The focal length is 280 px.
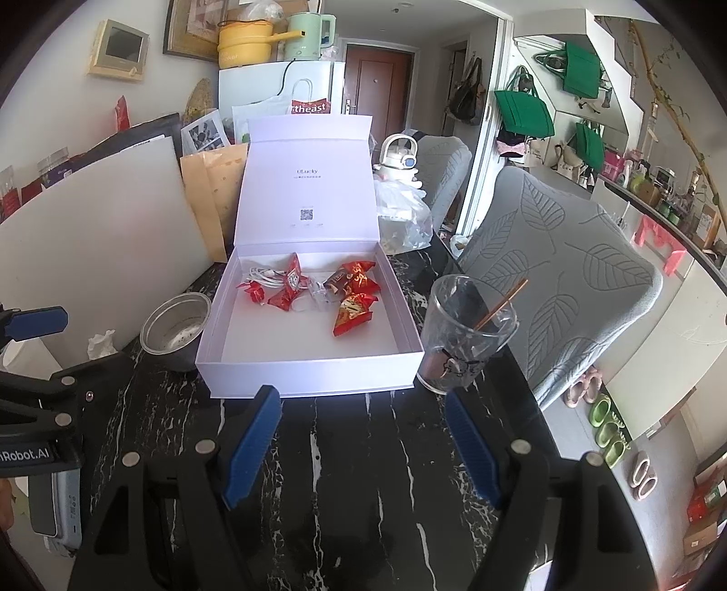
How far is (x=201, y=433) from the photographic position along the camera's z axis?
0.755 ft

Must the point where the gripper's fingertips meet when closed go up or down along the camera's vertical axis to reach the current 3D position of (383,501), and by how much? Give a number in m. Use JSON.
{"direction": "down", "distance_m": 0.127}

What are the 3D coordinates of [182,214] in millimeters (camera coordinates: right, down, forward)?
(-285, -160, 358)

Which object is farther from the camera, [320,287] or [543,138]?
[543,138]

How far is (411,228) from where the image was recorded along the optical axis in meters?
0.45

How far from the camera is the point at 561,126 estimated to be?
1.45 m

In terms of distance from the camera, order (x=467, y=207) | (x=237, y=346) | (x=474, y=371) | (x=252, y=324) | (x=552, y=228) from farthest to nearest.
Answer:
1. (x=467, y=207)
2. (x=552, y=228)
3. (x=252, y=324)
4. (x=237, y=346)
5. (x=474, y=371)

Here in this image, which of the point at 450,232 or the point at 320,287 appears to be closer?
the point at 320,287

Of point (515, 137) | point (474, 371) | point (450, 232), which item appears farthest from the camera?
point (450, 232)

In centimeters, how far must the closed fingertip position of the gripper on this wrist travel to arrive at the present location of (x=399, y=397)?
17.3

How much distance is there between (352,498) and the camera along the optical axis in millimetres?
206

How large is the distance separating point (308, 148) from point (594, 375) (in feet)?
5.53

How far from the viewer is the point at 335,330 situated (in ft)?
1.08

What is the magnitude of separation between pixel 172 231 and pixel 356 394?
0.36 metres

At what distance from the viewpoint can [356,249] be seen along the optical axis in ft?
1.38

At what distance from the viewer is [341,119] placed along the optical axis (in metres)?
0.41

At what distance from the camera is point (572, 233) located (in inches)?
15.87

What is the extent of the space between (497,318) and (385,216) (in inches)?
9.96

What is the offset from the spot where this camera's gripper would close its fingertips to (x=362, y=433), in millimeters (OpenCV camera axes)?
(0, 79, 126)

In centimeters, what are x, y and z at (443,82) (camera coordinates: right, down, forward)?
(92.9, -263.3, 224.0)

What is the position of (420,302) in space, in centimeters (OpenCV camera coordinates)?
(8.7, -1.8, 41.0)

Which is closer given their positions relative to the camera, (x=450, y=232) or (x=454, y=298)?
(x=454, y=298)

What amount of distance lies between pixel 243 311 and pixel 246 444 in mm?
311

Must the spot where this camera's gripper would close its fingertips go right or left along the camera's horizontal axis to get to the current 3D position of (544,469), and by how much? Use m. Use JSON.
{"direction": "right", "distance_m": 0.051}

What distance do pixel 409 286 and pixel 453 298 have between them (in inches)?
6.49

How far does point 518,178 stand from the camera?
0.49 meters

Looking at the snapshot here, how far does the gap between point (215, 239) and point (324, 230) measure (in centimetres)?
18.9
